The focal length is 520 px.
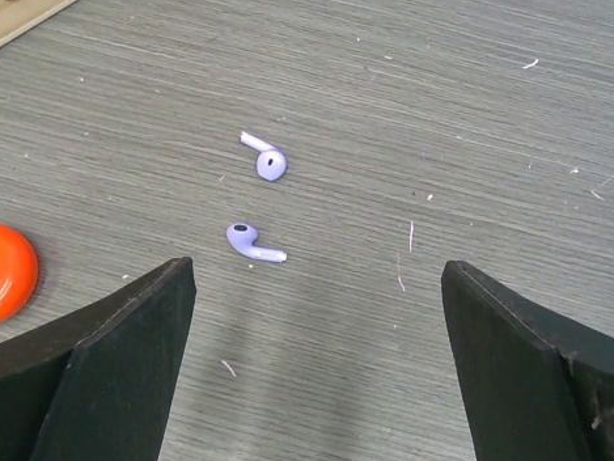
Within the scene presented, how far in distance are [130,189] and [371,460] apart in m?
0.181

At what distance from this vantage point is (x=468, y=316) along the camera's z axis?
12.4 cm

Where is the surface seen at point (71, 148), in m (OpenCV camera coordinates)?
(-0.128, -0.044, 0.280)

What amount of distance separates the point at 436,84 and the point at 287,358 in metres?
0.177

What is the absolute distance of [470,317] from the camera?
0.122 metres

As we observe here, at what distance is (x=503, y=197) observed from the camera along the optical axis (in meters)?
0.278

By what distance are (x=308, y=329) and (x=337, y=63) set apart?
0.508ft

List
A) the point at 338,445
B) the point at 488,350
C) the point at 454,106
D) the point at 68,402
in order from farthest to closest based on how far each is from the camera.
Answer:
the point at 454,106
the point at 338,445
the point at 488,350
the point at 68,402

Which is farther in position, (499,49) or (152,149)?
(499,49)

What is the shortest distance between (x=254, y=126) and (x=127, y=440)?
0.681ft

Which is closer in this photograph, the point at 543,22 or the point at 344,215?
the point at 344,215

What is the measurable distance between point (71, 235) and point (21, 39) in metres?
0.127

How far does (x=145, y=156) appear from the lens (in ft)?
0.919

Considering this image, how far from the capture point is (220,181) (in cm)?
27.7

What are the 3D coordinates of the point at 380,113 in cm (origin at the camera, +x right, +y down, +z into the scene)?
(4.2, -6.7, 29.2)

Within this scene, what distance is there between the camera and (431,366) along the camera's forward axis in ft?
0.826

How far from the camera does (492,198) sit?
0.912 feet

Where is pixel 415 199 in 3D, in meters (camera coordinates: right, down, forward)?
(0.059, -0.017, 0.277)

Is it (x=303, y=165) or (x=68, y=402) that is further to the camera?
(x=303, y=165)

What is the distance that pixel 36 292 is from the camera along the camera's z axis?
25.7 cm

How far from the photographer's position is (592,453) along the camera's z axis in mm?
67

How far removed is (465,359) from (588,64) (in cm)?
26.0

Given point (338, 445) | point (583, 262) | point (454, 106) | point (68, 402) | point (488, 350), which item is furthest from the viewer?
point (454, 106)
